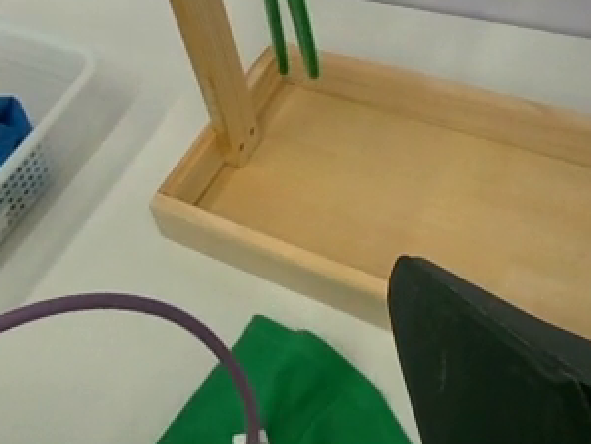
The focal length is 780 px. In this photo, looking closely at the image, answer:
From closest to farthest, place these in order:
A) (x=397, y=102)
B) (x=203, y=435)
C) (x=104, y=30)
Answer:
(x=203, y=435) → (x=397, y=102) → (x=104, y=30)

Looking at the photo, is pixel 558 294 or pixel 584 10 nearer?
pixel 558 294

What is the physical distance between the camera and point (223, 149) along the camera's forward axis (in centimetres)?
75.4

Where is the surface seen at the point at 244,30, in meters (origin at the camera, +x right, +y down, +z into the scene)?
(-0.060, -0.225, 0.904)

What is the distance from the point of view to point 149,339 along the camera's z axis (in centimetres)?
67.6

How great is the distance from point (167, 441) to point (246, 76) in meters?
0.366

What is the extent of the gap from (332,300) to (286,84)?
10.44 inches

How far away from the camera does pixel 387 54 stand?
85.0 cm

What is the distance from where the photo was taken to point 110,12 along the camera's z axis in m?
0.957

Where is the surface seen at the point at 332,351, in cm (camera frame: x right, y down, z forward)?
(2.8, 10.5, 65.1)

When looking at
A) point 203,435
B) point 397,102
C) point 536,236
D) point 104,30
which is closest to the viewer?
point 203,435

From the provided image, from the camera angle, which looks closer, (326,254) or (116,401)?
(116,401)

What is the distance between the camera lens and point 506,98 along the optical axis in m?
0.732

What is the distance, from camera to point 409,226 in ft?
2.337

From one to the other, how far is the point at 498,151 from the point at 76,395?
43.9 cm

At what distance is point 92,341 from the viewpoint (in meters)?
0.680

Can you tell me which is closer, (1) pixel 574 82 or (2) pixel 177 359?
(2) pixel 177 359

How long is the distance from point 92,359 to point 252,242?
175 millimetres

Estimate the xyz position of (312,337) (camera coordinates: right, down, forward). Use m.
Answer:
(0.012, 0.095, 0.657)

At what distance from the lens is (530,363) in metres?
0.097

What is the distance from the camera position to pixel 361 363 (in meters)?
0.646

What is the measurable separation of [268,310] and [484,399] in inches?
22.71

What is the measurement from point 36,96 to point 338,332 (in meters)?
0.434
